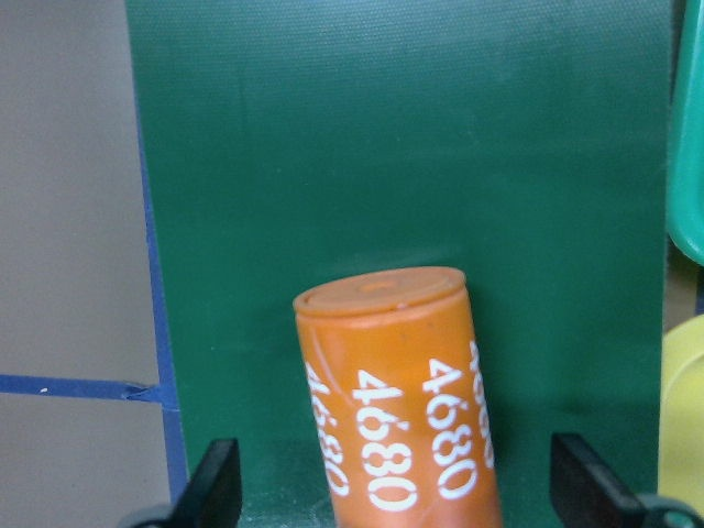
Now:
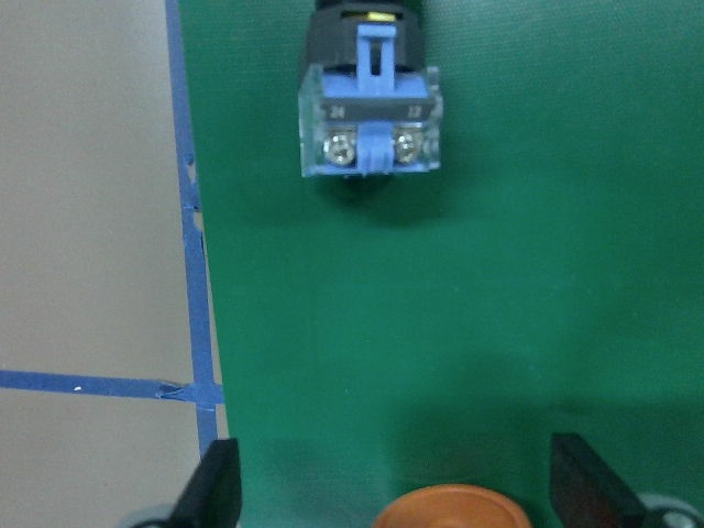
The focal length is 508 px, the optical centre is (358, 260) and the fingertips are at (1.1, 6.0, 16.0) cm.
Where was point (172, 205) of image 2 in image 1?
[134, 207]
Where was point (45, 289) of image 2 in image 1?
[10, 292]
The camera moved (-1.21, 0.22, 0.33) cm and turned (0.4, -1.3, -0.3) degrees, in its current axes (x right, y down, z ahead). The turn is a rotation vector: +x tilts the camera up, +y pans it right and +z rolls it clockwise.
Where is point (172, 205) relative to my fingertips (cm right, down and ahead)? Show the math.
Match in image 1: (134, 207)
Lens distortion: small
Corrected for the turn = (134, 207) rotated by (-0.4, 1.3, 0.3) degrees = (148, 210)
Disparity in x = 148 - 172 = -24 px
Pixels from centre = 148 - 358 = -210 px
Depth = (focal length × move right - pixels from centre × move ahead) / disparity = (508 × (-1.21) - (-210) × 0.33) / (-24) = (-614.68 - (-69.3)) / (-24) = -545.38 / (-24) = 22.7 cm
Right of the camera = (x - centre x) × depth / focal length = (172 - 358) × 22.7 / 508 = -8.3 cm
Down from the camera = (y - centre y) × depth / focal length = (205 - 260) × 22.7 / 508 = -2.5 cm
Offset = (right, down, depth) - fingertips = (-8.3, -2.5, 22.7) - (1.1, 6.0, 16.0) = (-9.4, -8.5, 6.7) cm
Between the fingers? no
